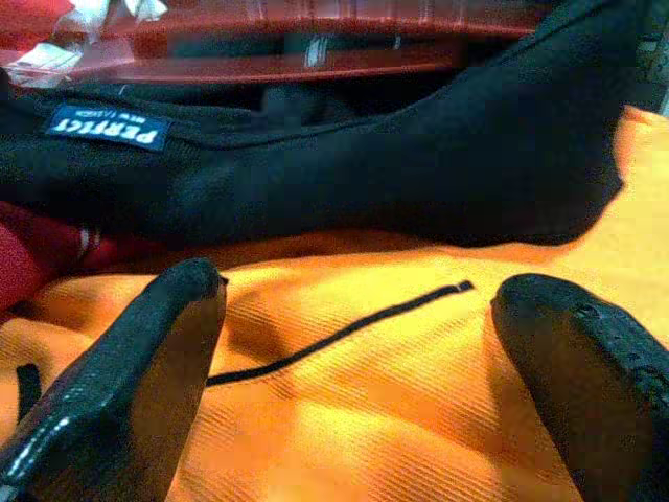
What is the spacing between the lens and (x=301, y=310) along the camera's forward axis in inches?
4.37

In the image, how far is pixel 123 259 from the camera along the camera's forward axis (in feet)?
0.50

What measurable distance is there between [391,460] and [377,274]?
1.91 inches

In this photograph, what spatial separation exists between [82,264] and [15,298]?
2.2 centimetres

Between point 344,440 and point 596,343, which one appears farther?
point 344,440

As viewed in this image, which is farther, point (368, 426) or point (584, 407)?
point (368, 426)

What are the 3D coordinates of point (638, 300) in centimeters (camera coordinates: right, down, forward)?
(8.3, 1.5, 11.5)

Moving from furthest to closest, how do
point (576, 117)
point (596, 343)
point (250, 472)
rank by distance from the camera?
point (576, 117) > point (250, 472) > point (596, 343)

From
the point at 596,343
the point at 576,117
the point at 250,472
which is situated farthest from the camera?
the point at 576,117

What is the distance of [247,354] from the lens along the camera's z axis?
11.4 cm

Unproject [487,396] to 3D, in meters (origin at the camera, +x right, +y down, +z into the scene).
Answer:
(0.034, 0.033, 0.093)

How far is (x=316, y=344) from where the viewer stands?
106 millimetres

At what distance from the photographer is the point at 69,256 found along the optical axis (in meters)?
0.14

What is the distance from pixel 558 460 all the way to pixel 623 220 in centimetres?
9.4

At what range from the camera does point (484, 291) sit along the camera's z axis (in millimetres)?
113

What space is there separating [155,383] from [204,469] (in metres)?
0.04

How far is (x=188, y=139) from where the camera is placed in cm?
14.9

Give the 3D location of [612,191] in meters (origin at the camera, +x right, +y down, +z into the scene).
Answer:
(0.094, -0.018, 0.142)

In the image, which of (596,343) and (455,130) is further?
(455,130)

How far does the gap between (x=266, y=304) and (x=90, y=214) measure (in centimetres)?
7.3

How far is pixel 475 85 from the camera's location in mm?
117

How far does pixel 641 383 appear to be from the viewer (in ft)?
0.20

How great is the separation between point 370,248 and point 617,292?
7.2 cm
